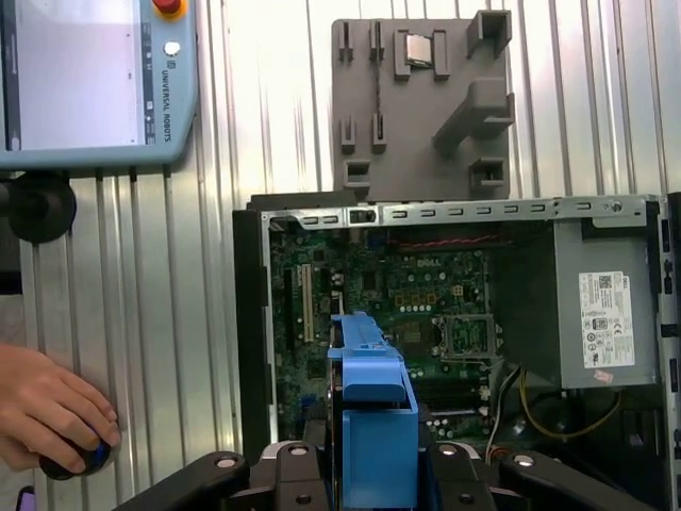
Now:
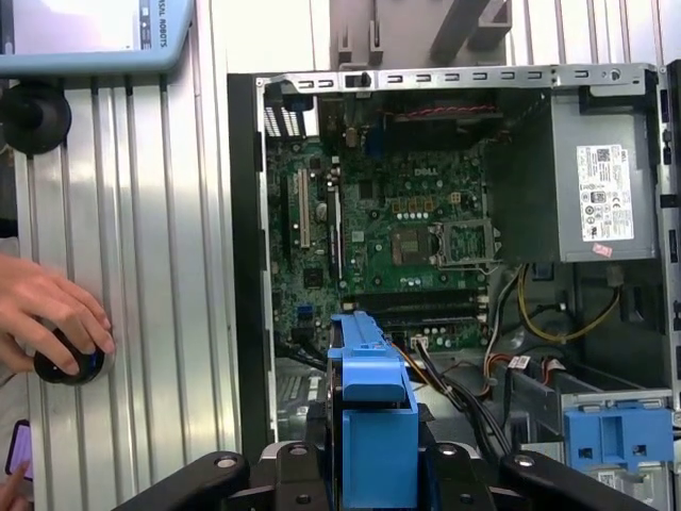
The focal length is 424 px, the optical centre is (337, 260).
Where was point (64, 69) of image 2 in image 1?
[70, 163]
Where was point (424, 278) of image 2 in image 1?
[426, 369]
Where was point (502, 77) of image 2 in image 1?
[506, 210]
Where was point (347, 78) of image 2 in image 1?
[352, 213]
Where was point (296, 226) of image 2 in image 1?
[300, 320]
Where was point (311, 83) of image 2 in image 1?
[316, 219]
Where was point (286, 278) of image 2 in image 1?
[290, 369]
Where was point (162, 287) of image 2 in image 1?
[167, 375]
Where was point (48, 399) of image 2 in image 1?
[54, 490]
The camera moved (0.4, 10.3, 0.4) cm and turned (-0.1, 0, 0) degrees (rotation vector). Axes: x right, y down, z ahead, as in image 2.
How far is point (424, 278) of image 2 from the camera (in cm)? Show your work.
Same point in image 1: (426, 369)
Lens distortion: small
With the camera's turn undone = (426, 369) rotated by (0.1, 0, 0) degrees = (426, 368)
Disparity in y = 368 - 278 = 90 px
Pixels from centre = 368 - 260 = 108 px
Depth = (focal length * move down - pixels from centre * move ahead) / disparity = (424 * 10.3 - 108 * 0.4) / 90 = (4367.2 - 43.2) / 90 = 4324 / 90 = 48.0 cm
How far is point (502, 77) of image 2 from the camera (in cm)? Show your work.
Same point in image 1: (506, 210)
Lens distortion: small
With the camera's turn undone = (506, 210) rotated by (0.1, 0, 0) degrees = (506, 209)
Disparity in y = 209 - 77 = 132 px
Pixels from centre = 209 - 260 = -51 px
Depth = (focal length * move down - pixels from centre * move ahead) / disparity = (424 * 10.3 - (-51) * 0.4) / 132 = (4367.2 - (-20.4)) / 132 = 4387.6 / 132 = 33.2 cm
